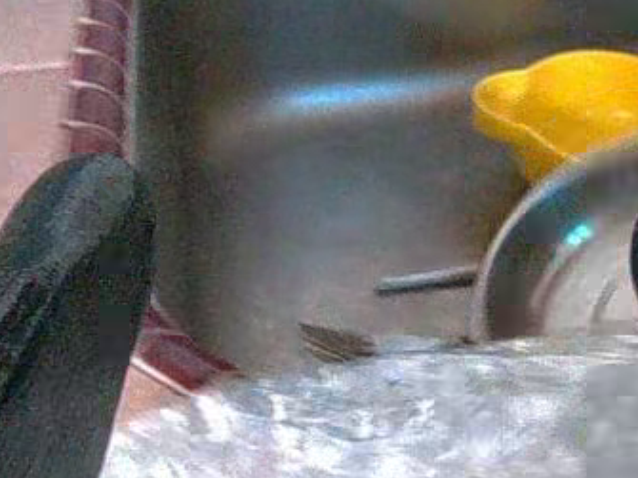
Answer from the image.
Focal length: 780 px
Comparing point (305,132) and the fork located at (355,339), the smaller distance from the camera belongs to the fork located at (355,339).
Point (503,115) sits 41 cm from the camera.
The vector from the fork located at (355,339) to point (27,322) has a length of 29 cm.
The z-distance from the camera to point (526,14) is 45 cm.
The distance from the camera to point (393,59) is 45 cm.
